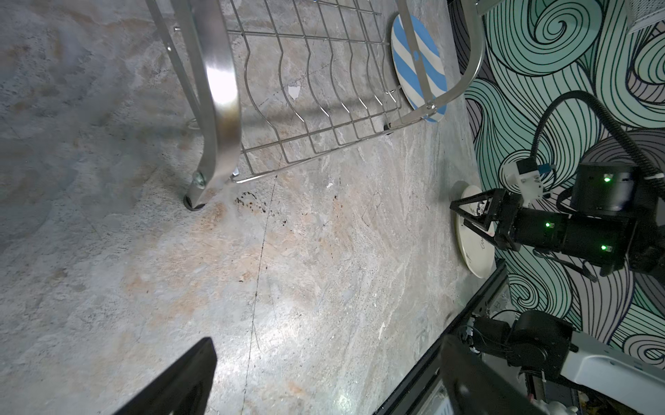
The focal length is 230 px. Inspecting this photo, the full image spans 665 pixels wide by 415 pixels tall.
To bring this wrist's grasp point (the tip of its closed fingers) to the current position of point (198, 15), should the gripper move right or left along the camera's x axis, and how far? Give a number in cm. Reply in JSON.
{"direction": "left", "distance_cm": 4.0}

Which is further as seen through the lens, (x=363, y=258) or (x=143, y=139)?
(x=363, y=258)

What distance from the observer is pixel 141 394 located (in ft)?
0.215

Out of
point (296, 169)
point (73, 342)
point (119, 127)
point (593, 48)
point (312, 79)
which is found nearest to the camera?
point (73, 342)

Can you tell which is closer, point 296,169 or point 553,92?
point 296,169

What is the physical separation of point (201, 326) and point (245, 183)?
4.82 inches

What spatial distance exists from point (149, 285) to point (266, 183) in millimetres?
126

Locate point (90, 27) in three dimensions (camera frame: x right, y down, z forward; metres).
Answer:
(-0.173, -0.127, 0.170)

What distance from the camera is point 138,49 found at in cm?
18.6

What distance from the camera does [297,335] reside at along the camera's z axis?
248 millimetres

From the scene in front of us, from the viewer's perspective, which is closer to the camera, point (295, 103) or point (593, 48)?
point (295, 103)

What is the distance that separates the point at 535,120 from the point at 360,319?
0.656 metres

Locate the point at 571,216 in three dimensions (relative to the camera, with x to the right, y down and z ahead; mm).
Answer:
(351, 4, 336)

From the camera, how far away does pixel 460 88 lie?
29.1 centimetres

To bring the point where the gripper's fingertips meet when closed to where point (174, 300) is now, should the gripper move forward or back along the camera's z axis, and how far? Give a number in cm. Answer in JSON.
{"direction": "forward", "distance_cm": 9.0}

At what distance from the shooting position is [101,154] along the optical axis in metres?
0.167

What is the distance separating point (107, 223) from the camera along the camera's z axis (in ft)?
0.541

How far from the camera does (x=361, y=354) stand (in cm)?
30.1

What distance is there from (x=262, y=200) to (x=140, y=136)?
10.6cm

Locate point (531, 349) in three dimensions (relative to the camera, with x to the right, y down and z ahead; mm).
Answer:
(321, 201, 367)

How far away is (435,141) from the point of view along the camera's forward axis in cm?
48.9

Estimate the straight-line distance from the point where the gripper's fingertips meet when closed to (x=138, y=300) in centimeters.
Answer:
15.9

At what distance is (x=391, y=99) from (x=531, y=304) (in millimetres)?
682

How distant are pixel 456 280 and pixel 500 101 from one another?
19.02 inches

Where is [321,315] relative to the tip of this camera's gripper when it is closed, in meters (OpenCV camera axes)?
(-0.007, 0.060, 0.175)

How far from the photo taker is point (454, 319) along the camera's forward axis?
461 millimetres

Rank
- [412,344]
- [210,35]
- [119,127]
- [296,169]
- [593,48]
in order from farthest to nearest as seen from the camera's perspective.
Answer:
[593,48] > [412,344] > [296,169] > [119,127] > [210,35]
